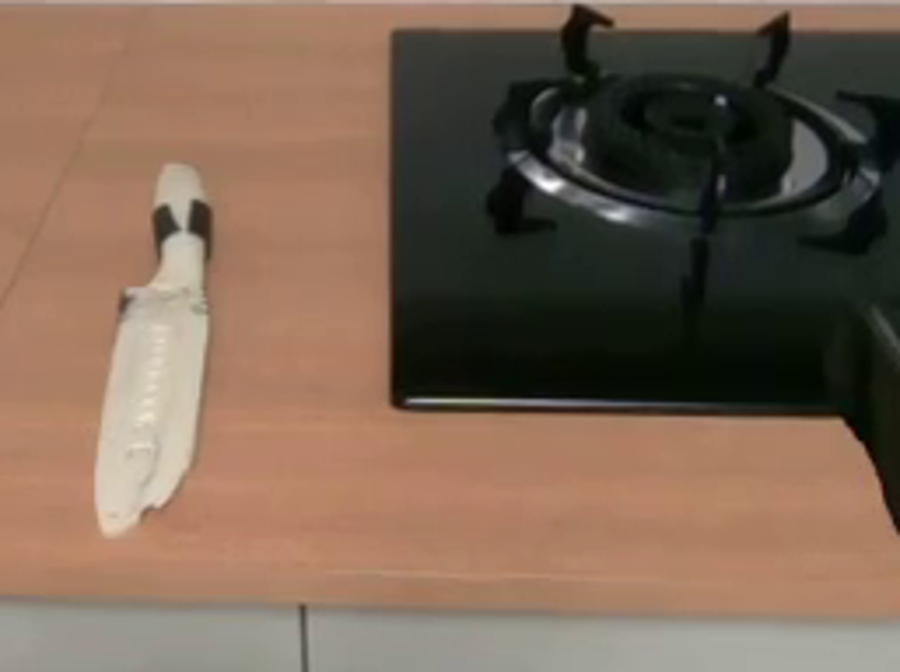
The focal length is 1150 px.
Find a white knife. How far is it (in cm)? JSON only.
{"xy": [152, 421], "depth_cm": 46.9}
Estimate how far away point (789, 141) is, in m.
0.64
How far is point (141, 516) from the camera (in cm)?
44.1
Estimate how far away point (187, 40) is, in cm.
81.1
